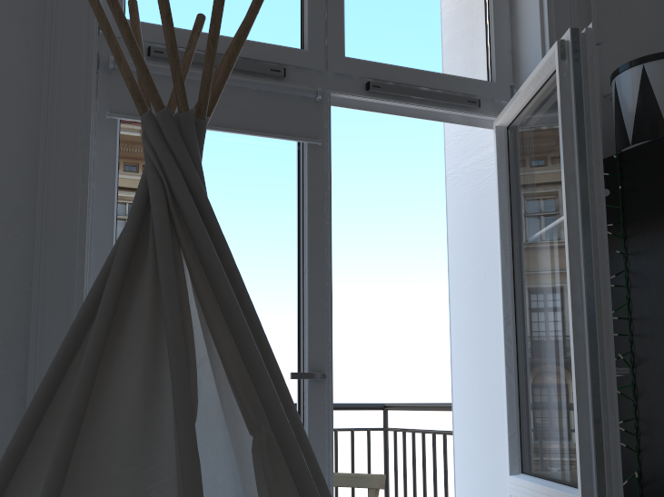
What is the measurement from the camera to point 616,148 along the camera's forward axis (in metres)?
2.25

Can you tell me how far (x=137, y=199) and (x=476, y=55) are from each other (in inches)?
62.4

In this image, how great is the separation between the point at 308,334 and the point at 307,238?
0.82 feet

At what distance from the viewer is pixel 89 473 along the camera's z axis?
0.97 m

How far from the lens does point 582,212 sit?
1.79 metres

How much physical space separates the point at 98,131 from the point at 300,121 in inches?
20.9

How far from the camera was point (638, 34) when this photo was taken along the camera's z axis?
2.57 meters

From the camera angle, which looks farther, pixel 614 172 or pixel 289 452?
pixel 614 172

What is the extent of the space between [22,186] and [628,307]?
1.51 m

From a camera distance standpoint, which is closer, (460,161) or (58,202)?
(58,202)

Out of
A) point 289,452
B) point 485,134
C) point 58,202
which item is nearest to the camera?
point 289,452

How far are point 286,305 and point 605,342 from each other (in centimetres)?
78

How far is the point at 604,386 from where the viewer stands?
1.73 m

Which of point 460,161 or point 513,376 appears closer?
point 513,376

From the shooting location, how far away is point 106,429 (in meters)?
1.01

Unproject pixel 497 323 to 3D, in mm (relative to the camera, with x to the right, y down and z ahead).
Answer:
(503, 229, 2478)

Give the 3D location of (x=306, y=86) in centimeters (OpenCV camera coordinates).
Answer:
(-7, -44, 220)

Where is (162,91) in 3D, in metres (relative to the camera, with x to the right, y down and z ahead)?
(-0.43, -0.39, 2.01)

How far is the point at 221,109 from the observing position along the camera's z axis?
2071 millimetres

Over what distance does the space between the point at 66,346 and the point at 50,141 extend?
77cm

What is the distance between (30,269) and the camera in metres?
1.70

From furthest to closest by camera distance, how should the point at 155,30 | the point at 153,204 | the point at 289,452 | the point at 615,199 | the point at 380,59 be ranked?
the point at 380,59, the point at 615,199, the point at 155,30, the point at 153,204, the point at 289,452

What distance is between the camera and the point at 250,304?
1.17 metres
